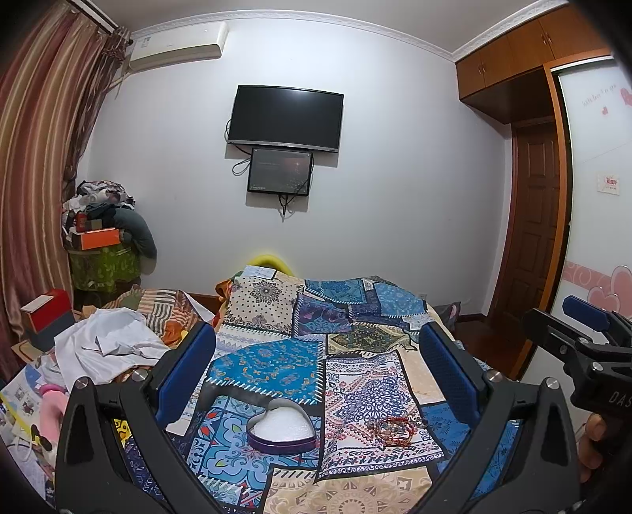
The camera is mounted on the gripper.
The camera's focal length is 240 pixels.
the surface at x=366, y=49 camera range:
1.38 metres
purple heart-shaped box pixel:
x=281, y=431
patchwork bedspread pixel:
x=347, y=328
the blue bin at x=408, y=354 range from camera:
not in this picture
